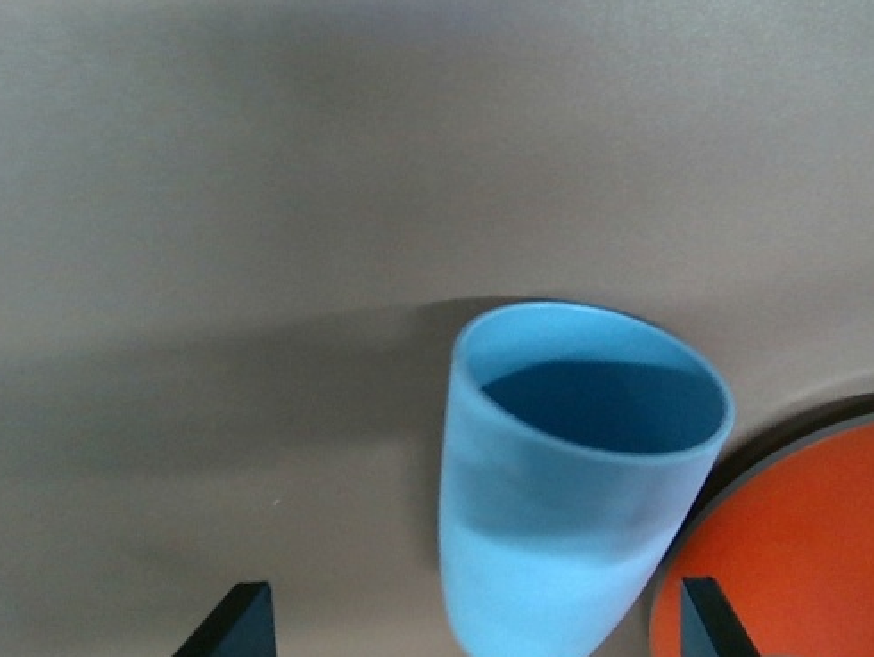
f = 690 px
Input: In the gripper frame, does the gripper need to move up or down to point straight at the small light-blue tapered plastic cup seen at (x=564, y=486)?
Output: Up
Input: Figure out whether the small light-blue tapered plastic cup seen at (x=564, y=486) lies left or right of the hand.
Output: Right
